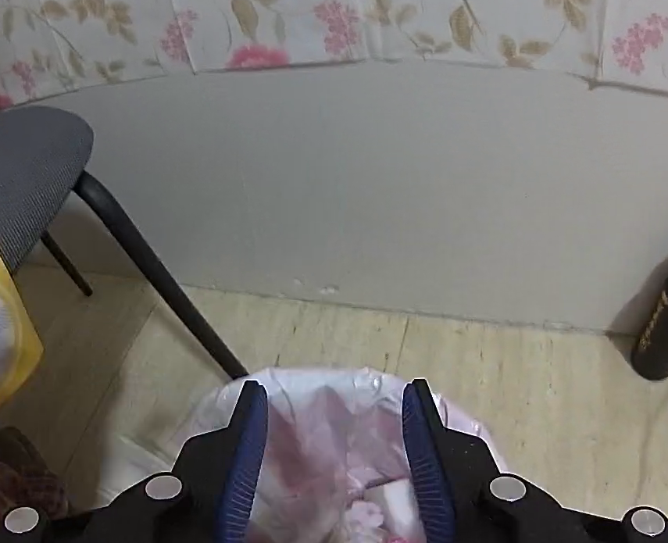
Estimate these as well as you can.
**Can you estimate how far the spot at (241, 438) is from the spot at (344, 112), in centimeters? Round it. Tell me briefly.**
48cm or so.

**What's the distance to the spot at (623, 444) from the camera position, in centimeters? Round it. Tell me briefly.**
Maybe 54cm.

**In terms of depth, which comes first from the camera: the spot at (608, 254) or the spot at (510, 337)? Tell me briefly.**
The spot at (608, 254), it seems.

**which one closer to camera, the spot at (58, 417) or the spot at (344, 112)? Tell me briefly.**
The spot at (344, 112) is closest.

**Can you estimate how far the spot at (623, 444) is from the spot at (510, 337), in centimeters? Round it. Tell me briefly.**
Just about 24cm.

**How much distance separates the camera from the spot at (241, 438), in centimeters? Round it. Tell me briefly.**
Looks like 10cm.

